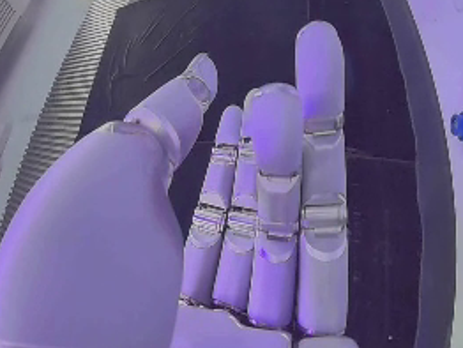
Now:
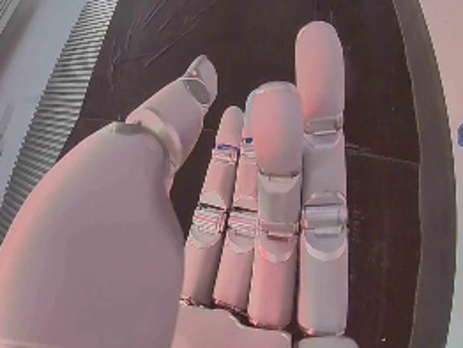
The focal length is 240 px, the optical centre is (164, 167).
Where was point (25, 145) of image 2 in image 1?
[24, 164]
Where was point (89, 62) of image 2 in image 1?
[87, 80]
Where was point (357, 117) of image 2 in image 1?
[354, 122]
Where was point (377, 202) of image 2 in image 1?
[376, 202]
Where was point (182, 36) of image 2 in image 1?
[179, 51]
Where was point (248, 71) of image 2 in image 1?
[244, 80]
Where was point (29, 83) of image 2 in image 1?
[27, 103]
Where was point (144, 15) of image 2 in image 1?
[140, 32]
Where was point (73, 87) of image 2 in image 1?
[71, 105]
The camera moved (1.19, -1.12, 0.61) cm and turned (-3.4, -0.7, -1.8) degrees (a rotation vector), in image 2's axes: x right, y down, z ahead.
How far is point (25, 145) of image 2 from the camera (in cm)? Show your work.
Match in image 1: (24, 164)
Lens distortion: too large to triangulate
Depth ≈ 116.3 cm
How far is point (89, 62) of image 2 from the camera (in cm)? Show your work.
Match in image 1: (87, 80)
Lens distortion: too large to triangulate
Depth ≈ 113.9 cm
